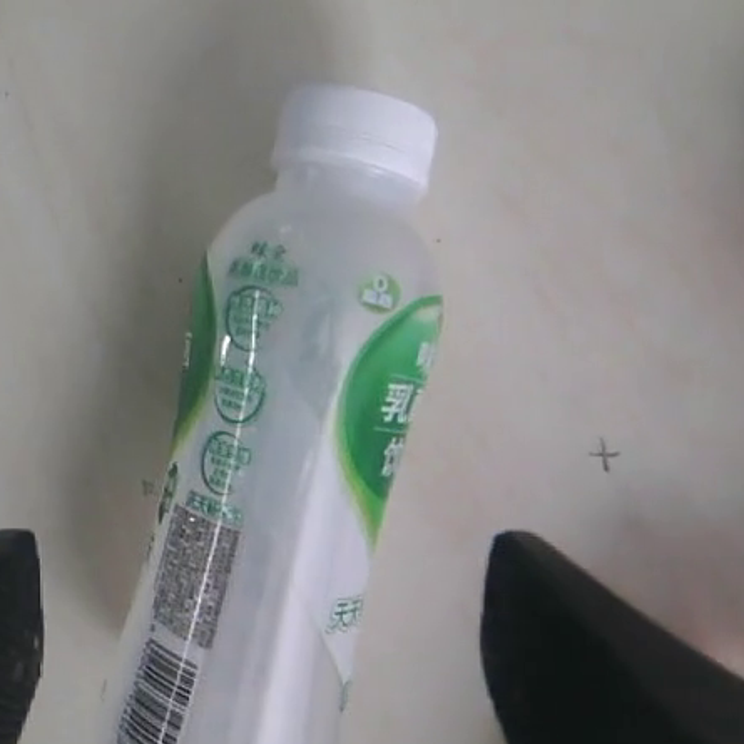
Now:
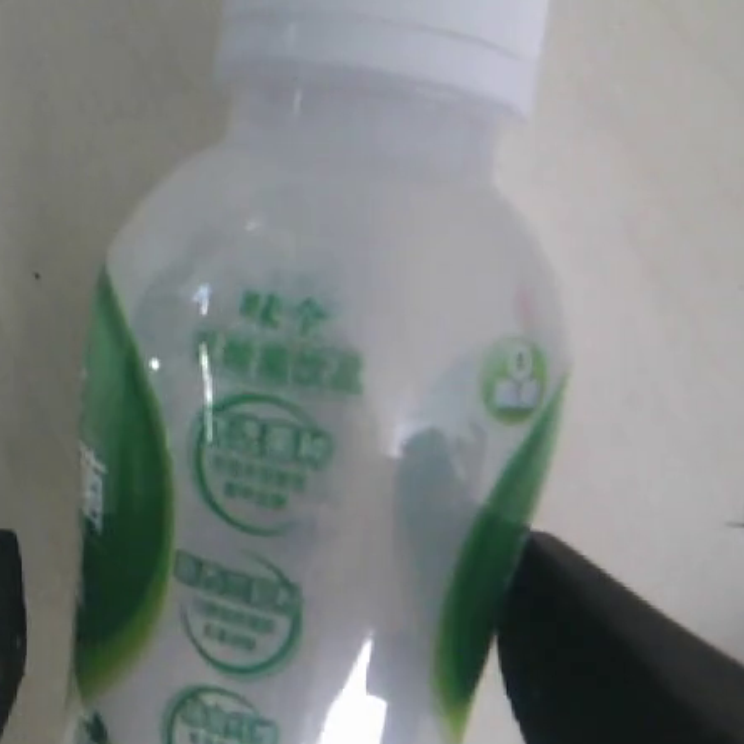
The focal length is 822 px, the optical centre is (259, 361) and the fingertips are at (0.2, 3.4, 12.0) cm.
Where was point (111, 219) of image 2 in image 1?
[212, 230]
